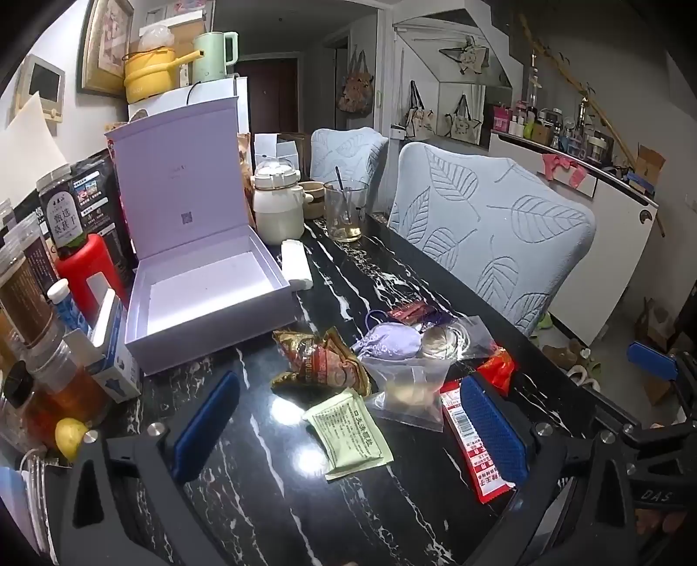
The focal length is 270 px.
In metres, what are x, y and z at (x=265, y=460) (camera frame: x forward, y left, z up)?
(0.201, 0.074, -0.151)

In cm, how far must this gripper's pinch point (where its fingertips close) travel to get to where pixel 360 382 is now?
13.5

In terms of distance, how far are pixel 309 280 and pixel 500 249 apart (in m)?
0.331

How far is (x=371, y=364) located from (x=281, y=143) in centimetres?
82.5

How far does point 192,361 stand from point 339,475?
21.9 cm

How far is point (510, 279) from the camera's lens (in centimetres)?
39.2

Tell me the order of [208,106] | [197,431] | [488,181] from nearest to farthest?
[197,431] → [208,106] → [488,181]

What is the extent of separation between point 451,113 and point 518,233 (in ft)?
7.503

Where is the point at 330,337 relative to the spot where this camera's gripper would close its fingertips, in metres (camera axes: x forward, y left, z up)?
(0.139, 0.017, -0.009)

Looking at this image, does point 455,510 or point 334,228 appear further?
point 334,228

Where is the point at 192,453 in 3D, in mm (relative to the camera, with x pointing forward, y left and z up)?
(63, 48, -50)

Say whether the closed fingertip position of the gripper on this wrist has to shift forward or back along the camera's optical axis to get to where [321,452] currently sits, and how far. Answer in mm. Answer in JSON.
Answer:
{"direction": "forward", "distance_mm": 82}

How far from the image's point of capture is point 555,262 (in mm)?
315

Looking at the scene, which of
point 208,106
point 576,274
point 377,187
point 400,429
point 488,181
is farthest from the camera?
point 576,274

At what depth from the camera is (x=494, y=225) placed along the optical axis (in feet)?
1.386

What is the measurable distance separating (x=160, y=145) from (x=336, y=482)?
51.4cm

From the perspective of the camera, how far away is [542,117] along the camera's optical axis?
1101 millimetres

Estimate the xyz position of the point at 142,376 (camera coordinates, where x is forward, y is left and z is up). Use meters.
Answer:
(0.255, 0.259, -0.104)

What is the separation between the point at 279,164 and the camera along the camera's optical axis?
1.418 ft

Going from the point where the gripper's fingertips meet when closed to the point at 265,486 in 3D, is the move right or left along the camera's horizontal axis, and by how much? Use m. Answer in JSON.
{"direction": "left", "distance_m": 0.071}

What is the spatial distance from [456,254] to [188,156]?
0.521 m

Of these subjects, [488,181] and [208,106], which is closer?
[208,106]

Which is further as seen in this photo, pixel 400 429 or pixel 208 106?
pixel 208 106

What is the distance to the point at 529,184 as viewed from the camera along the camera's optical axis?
1.226 ft

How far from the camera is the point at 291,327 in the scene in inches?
13.31

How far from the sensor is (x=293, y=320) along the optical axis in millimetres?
345

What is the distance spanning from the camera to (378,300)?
38.4 centimetres
